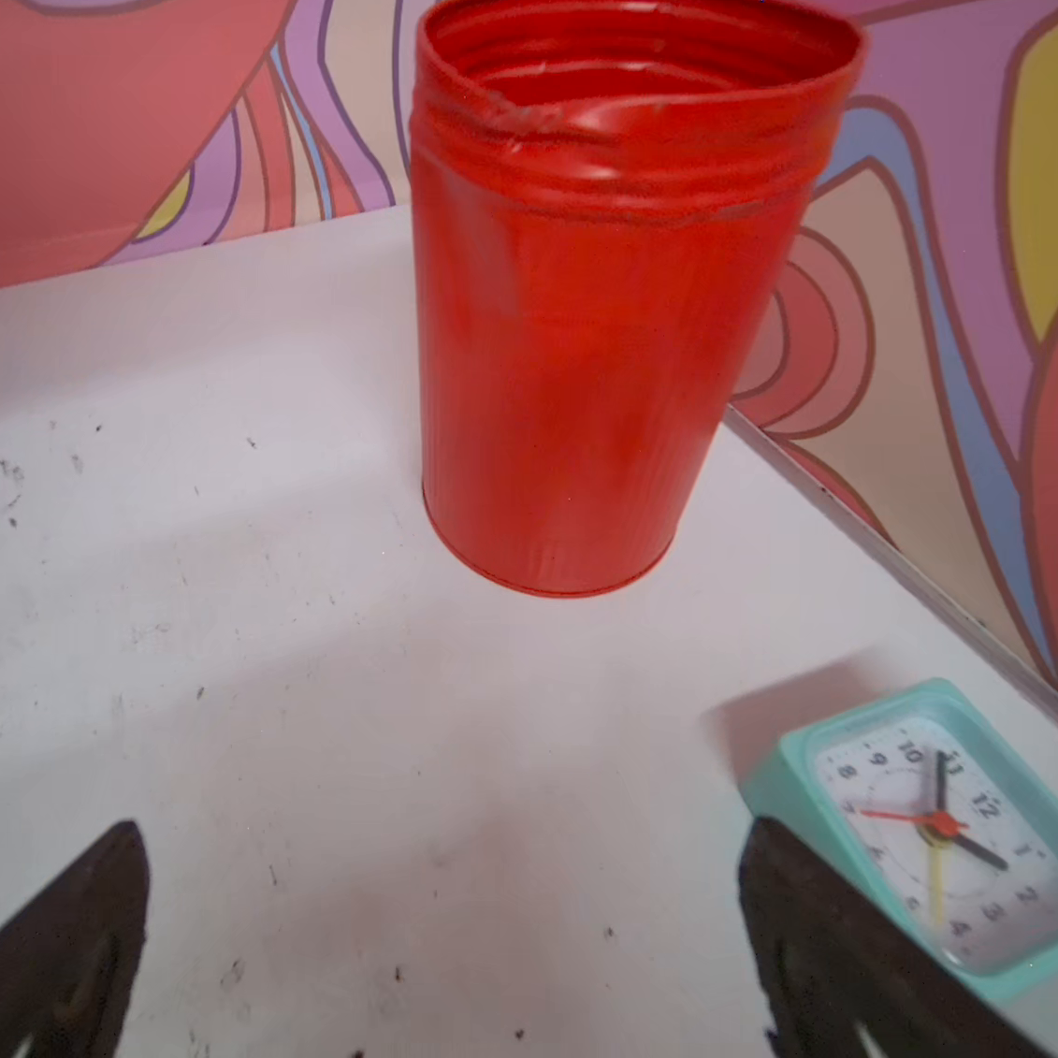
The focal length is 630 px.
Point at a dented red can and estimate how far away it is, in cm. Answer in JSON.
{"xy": [603, 307], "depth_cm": 15.2}
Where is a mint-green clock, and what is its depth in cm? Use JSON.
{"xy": [954, 840], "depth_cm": 15.2}
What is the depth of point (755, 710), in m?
0.20
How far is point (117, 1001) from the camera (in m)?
0.09
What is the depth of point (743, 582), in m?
0.24
